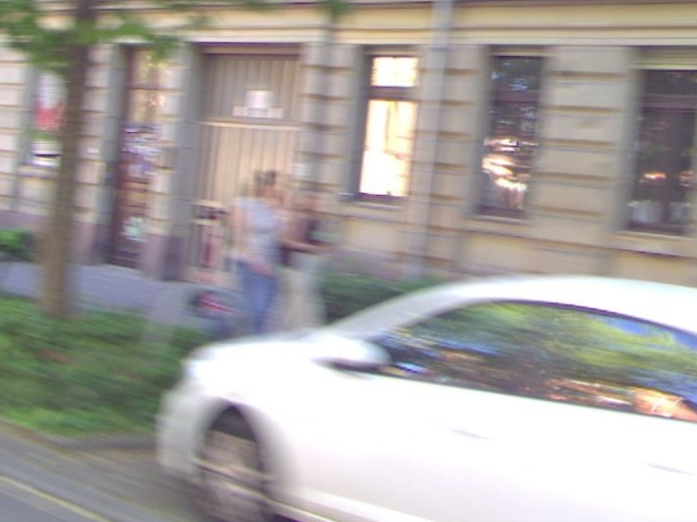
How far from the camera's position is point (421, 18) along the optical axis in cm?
1259

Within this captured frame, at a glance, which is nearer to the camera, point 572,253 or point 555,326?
point 555,326

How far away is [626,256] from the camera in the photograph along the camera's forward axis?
35.3 feet

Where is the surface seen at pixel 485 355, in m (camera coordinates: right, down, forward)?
(0.58, 0.38, 4.06)

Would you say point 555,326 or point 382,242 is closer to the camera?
point 555,326

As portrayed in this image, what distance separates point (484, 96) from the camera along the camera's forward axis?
12.1 metres

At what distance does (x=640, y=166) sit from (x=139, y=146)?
26.8 ft

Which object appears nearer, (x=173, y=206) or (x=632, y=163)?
(x=632, y=163)

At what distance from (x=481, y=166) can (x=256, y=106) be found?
412 cm

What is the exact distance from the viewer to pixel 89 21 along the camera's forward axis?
300 inches

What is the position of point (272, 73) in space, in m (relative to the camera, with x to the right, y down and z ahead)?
(-1.07, -2.66, 14.59)

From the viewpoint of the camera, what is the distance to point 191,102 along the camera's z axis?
1540cm

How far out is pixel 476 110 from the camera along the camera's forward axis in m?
12.0

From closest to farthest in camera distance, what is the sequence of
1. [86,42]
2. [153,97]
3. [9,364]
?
[9,364] < [86,42] < [153,97]

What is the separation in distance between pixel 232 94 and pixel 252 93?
0.74 metres

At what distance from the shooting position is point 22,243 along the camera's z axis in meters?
16.4

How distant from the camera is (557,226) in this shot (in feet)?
36.6

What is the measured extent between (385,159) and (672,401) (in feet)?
31.9

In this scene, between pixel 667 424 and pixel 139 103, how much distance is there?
1353 cm

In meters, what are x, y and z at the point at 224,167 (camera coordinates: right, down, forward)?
(-1.92, -1.44, 15.92)

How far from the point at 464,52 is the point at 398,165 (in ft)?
10.4

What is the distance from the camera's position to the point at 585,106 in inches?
433

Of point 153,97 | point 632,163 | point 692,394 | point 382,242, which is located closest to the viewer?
point 692,394
